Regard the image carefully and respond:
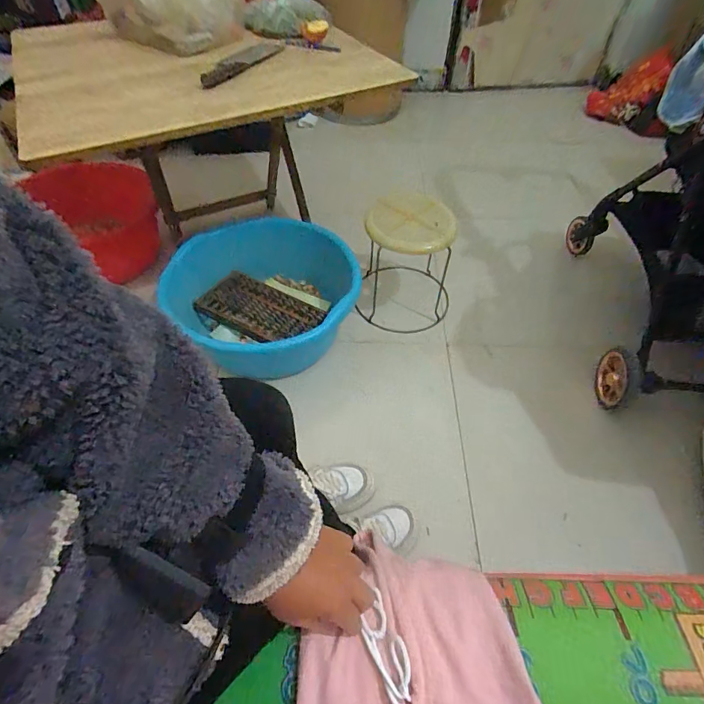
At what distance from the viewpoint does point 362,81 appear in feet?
2.849

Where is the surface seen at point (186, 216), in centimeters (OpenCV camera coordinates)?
(-54.5, -44.7, 139.3)

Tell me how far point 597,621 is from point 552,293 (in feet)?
3.192

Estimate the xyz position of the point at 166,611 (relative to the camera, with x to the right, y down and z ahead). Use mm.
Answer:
(-131, 183, 295)

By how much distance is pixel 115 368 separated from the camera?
220 millimetres

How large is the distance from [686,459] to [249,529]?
100.7cm

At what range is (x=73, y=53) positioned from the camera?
3.369 feet

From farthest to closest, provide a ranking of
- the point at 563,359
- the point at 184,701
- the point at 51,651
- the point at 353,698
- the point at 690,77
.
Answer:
the point at 563,359, the point at 690,77, the point at 353,698, the point at 184,701, the point at 51,651

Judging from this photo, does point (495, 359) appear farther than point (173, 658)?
Yes

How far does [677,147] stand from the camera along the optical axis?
0.892m

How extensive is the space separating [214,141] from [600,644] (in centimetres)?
185.5

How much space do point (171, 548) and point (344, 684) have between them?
0.208m

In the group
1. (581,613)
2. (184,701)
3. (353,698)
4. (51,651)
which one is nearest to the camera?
(51,651)

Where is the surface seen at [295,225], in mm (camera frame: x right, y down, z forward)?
(-149, -335, 1118)

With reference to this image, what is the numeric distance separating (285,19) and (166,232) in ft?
2.099

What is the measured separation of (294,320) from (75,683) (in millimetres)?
896

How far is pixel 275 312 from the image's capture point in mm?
1111

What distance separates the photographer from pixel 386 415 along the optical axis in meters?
1.038

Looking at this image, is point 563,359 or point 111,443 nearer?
point 111,443

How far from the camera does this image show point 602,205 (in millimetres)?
1192

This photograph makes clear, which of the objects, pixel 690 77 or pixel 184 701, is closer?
pixel 184 701

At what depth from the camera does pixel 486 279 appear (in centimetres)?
128.0

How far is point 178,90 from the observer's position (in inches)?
36.24
